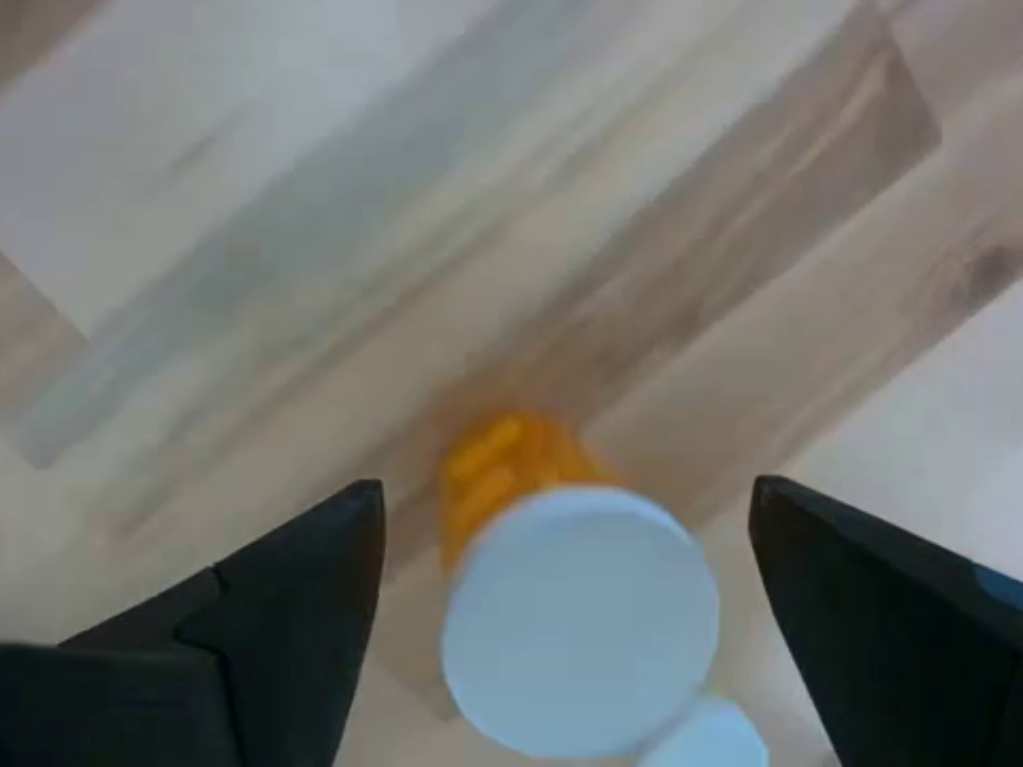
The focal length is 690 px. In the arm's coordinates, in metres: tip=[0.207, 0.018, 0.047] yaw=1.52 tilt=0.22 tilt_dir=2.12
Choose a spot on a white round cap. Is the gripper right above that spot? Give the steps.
White round cap: pixel (580, 610)
Where the gripper would land: (569, 510)
Offset right in the picture ≈ 0.001 m
Offset up in the picture ≈ -0.016 m
Picture right, in the arm's axes = (cos(yaw), sin(yaw)) = (cos(1.52), sin(1.52)) = (0.051, 0.999)
Picture up, in the arm's axes = (-sin(yaw), cos(yaw)) = (-0.999, 0.051)
Move = offset right × picture right + offset up × picture up = 0.001 × (0.051, 0.999) + (-0.016) × (-0.999, 0.051) = (0.016, 0.000) m
New position = tip + move = (0.207, 0.018) + (0.016, 0.000) = (0.223, 0.018) m
Length of the move = √(0.016² + 0.000²) = 0.016 m
Lined up (within 0.02 m)? 0.016 < 0.02, so yes
